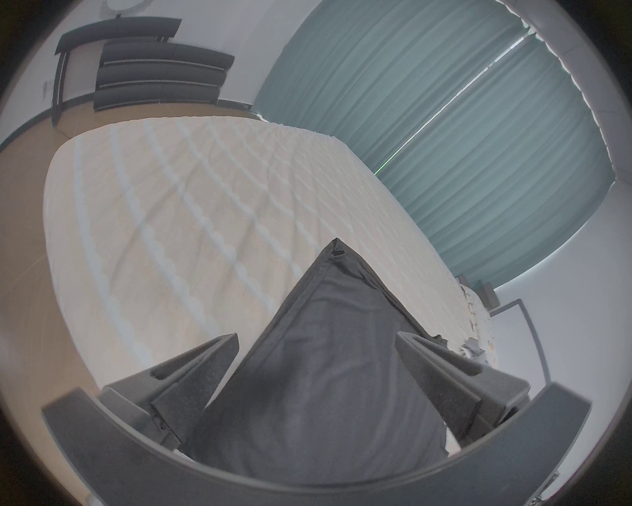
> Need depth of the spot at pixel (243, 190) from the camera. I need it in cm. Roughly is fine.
29
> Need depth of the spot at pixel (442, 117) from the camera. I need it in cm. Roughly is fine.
91
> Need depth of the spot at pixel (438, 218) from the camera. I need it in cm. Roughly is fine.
129
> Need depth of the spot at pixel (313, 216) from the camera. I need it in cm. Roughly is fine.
38
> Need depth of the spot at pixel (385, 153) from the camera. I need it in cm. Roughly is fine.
126
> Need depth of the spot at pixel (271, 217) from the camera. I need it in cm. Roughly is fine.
30
